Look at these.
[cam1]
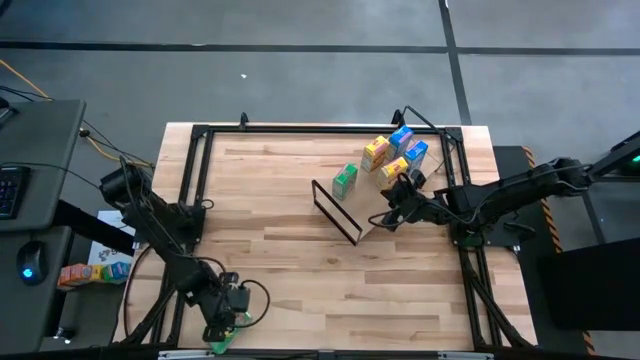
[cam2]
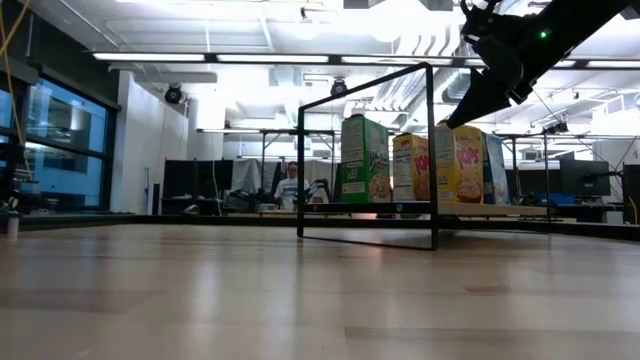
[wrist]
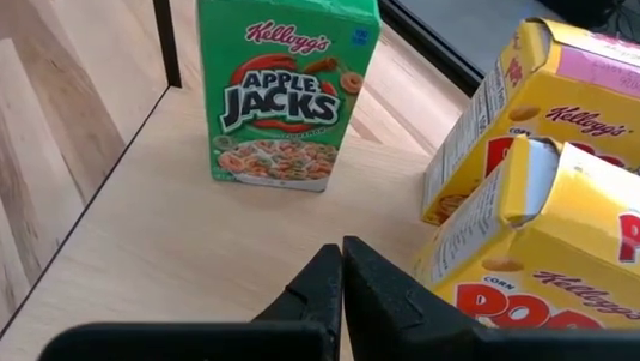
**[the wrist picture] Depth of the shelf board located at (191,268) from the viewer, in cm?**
20.8 centimetres

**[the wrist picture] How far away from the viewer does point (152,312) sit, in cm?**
19.1 centimetres

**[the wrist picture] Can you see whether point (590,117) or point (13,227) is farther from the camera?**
point (13,227)

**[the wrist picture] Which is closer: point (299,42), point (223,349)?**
point (223,349)

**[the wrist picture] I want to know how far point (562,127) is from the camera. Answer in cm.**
17.1 centimetres

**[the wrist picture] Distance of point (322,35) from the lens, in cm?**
15.9 centimetres

